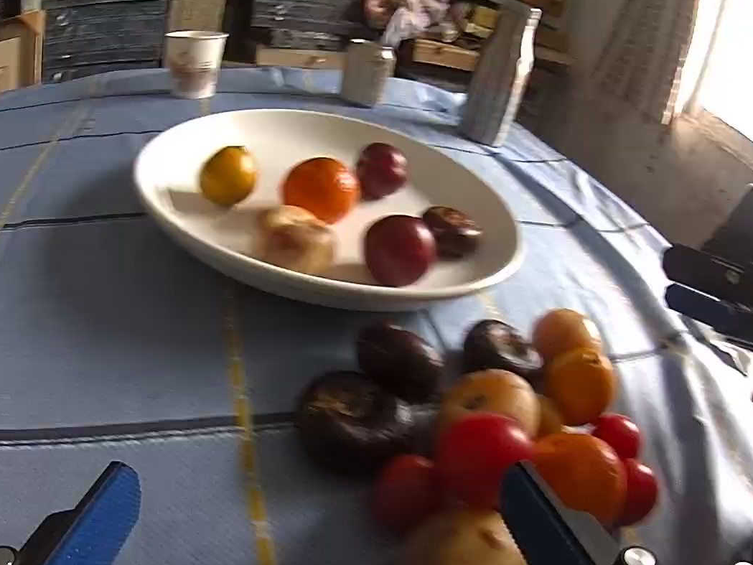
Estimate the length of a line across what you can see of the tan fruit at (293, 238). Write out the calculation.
True size ~ 3.7 cm
Edges: (262, 230), (336, 249)
Size in the image = sqrt((336 - 262)**2 + (249 - 230)**2) = 76 px
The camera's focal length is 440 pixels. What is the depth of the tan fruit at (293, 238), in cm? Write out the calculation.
Depth = focal length * true size / size in the image = 440 * 3.7 / 76 = 21.4 cm
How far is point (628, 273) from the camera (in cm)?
32.2
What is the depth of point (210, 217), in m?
0.256
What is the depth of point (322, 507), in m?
0.154
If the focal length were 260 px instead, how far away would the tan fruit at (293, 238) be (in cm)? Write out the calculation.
Depth = focal length * true size / size in the image = 260 * 3.7 / 76 = 12.7 cm
